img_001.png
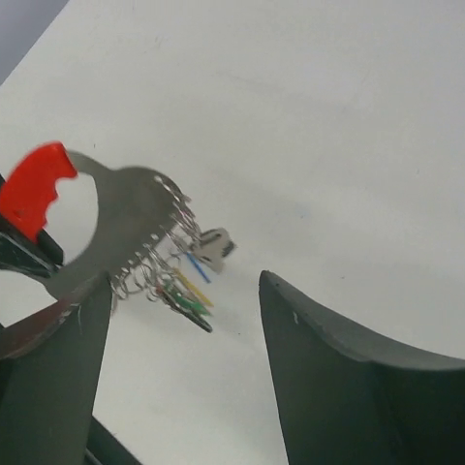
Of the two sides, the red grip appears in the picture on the left.
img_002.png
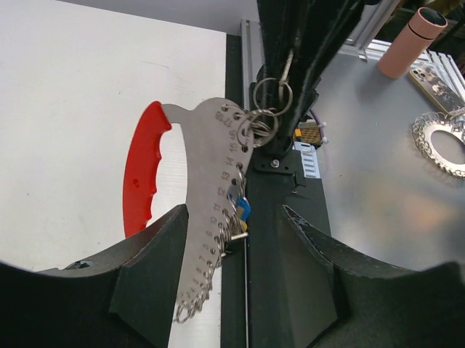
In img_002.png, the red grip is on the left.
